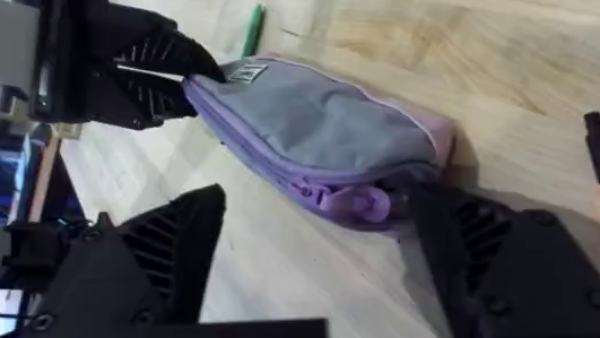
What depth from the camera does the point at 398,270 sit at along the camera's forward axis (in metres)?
0.263

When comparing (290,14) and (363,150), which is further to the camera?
(290,14)

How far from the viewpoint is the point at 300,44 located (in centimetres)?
36.4

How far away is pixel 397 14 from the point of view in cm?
28.3

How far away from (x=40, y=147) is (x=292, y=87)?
5.671 feet

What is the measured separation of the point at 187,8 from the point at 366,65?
1.171 feet

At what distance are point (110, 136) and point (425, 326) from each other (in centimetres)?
68.1

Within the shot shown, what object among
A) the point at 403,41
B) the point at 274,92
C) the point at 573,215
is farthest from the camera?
the point at 403,41

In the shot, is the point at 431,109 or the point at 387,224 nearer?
the point at 387,224

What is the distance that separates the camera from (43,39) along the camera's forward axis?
291 millimetres

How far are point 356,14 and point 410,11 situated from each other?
0.168ft

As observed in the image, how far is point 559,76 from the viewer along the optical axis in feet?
0.658

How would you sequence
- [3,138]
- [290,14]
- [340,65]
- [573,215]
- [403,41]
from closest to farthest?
1. [573,215]
2. [403,41]
3. [340,65]
4. [290,14]
5. [3,138]

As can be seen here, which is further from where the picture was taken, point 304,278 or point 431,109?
point 304,278

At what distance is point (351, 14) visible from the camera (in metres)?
0.317

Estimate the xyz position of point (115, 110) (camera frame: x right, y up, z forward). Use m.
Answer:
(-0.137, 0.044, 0.311)

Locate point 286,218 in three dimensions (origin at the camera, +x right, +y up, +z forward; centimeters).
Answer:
(-1.1, -4.2, 35.4)

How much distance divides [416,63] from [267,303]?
0.767ft

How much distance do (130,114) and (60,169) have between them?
4.750 feet

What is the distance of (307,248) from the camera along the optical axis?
0.330 metres

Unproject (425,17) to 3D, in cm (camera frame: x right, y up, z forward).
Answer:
(8.2, 9.9, 26.5)

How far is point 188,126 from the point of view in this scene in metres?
0.518

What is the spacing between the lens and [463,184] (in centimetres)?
23.4
